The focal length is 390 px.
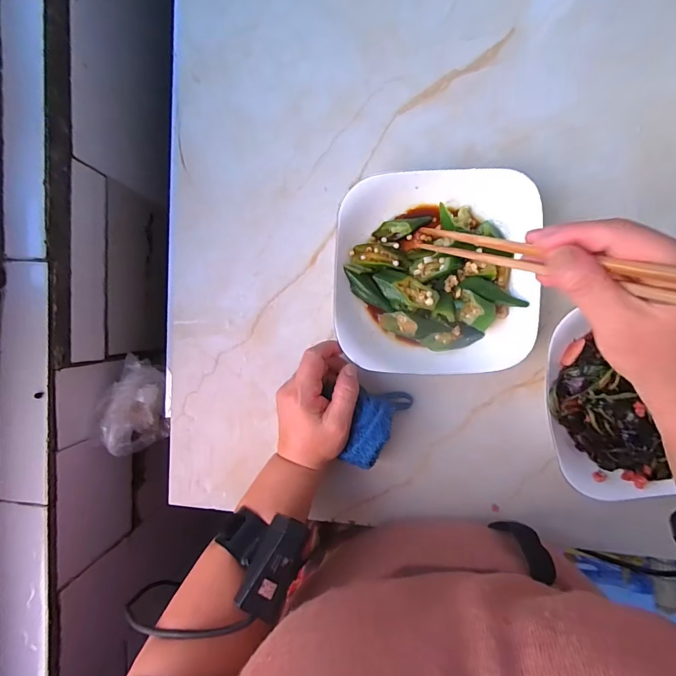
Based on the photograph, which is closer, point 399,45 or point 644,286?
point 644,286

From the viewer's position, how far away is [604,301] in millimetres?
231

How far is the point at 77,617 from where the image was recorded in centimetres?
39.1

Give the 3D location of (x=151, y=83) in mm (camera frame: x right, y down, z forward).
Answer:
(-241, -325, 502)

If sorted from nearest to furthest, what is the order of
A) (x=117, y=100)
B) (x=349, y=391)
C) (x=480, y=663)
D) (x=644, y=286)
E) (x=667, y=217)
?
(x=480, y=663) < (x=644, y=286) < (x=349, y=391) < (x=667, y=217) < (x=117, y=100)

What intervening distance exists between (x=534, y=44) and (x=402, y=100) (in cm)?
12.2

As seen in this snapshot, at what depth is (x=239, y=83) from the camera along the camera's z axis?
15.14 inches

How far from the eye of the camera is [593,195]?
0.378 m

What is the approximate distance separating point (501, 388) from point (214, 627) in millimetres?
323

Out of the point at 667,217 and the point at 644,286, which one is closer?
the point at 644,286

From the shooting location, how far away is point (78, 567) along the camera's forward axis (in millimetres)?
394

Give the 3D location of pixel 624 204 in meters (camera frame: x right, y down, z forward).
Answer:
(0.257, -0.119, 0.374)

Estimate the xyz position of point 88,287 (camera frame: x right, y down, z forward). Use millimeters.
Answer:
(-266, -53, 397)

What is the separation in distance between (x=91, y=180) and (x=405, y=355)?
14.60 inches

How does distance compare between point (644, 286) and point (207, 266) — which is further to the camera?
point (207, 266)

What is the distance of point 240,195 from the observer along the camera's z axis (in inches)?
15.29

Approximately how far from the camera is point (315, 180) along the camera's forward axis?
390mm

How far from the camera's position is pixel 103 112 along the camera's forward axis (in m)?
0.420

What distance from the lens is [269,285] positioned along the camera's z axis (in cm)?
39.8

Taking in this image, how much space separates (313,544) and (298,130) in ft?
1.595

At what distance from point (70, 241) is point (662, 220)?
1.830ft

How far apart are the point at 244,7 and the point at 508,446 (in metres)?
0.502

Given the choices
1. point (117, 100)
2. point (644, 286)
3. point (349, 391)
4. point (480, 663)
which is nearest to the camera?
point (480, 663)
